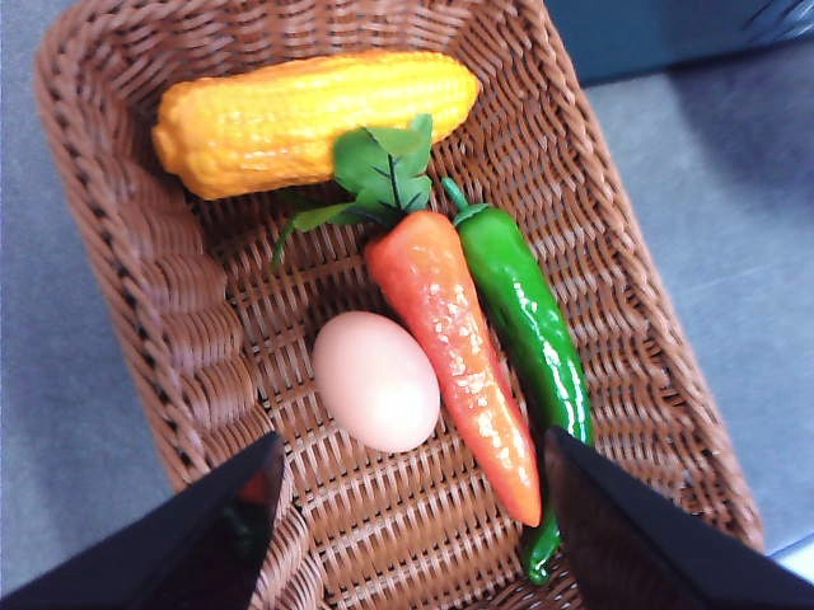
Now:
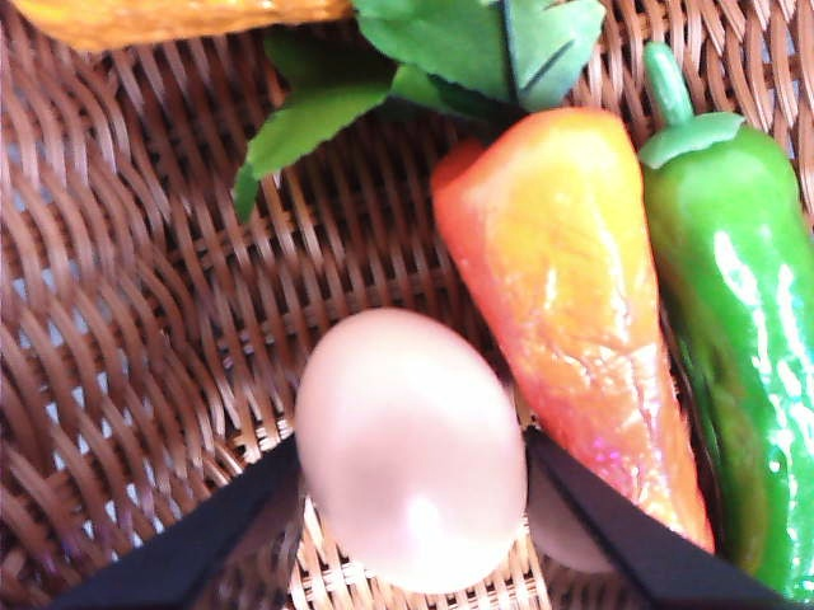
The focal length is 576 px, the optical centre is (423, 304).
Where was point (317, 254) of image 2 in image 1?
[305, 299]
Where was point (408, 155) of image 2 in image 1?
[349, 245]
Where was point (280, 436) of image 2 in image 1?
[291, 401]
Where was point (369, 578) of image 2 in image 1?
[348, 491]
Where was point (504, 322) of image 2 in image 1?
[407, 304]
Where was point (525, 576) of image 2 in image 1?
[442, 481]
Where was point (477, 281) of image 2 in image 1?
[392, 286]
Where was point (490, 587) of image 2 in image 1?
[422, 491]
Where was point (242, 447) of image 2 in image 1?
[268, 411]
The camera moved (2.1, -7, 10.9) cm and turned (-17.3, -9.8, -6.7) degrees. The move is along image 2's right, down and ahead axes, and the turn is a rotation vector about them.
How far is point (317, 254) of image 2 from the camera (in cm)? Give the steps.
Same point in image 1: (305, 299)
Lens distortion: small
With the camera's turn undone = (305, 299) rotated by (17.3, 9.8, 6.7) degrees = (414, 112)
Shift in y = 112 - 254 = -142 px
Pixels from centre = 112 - 304 = -192 px
Depth = (focal length * move down - pixels from centre * move ahead) / shift = (576 * (-7) - (-192) * 10.9) / (-142) = (-4032 - (-2092.8)) / (-142) = -1939.2 / (-142) = 13.7 cm
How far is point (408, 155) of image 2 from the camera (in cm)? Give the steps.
Same point in image 1: (349, 245)
Lens distortion: small
With the camera's turn undone = (349, 245) rotated by (17.3, 9.8, 6.7) degrees = (465, 56)
Shift in y = 56 - 155 = -99 px
Pixels from centre = 56 - 304 = -248 px
Depth = (focal length * move down - pixels from centre * move ahead) / shift = (576 * (-7) - (-248) * 10.9) / (-99) = (-4032 - (-2703.2)) / (-99) = -1328.8 / (-99) = 13.4 cm
